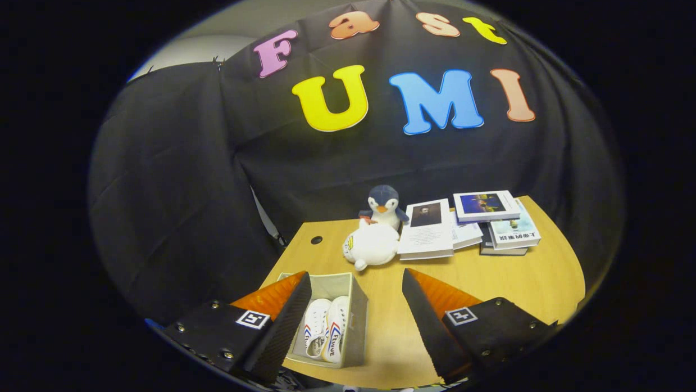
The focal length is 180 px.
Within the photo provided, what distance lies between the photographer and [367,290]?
489 mm

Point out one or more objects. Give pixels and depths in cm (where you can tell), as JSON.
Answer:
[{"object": "grey storage box", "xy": [356, 307], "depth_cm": 33.5}, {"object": "white plush toy", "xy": [372, 246], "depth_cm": 54.5}, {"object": "blue-and-white penguin plush", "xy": [383, 207], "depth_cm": 61.3}, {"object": "wooden table", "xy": [508, 279]}]

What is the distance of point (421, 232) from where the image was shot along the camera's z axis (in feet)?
1.83

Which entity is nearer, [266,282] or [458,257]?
[458,257]

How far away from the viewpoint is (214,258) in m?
0.73

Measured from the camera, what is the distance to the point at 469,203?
1.917ft

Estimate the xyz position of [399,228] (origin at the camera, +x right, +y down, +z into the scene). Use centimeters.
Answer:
(19.9, 14.3, 68.1)

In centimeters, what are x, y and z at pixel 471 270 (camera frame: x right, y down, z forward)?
(36.6, 25.4, 41.8)

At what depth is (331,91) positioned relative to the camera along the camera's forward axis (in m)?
0.72

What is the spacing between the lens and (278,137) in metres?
0.89

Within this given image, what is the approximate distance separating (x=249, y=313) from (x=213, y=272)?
984mm

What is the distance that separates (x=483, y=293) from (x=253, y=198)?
1.27 meters

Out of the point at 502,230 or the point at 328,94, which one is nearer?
the point at 502,230

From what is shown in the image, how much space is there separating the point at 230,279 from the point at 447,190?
4.140ft

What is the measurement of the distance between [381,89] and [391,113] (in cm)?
13.4

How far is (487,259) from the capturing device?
0.42 metres

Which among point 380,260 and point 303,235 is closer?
point 380,260

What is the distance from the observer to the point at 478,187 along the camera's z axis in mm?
720
